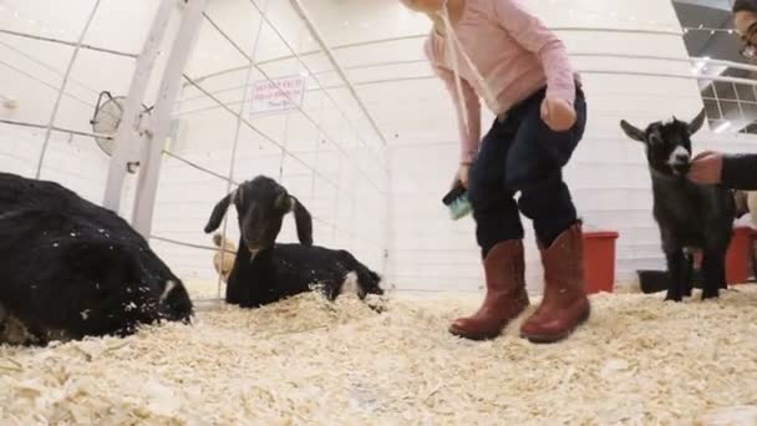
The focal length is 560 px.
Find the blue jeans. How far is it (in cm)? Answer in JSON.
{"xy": [524, 175], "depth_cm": 105.5}
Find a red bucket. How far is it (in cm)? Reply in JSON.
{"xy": [599, 260], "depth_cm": 211.9}
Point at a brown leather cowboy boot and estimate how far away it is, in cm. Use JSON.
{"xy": [560, 290], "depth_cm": 107.1}
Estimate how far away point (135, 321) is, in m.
0.880
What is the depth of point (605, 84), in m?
2.760
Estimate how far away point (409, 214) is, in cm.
265.9
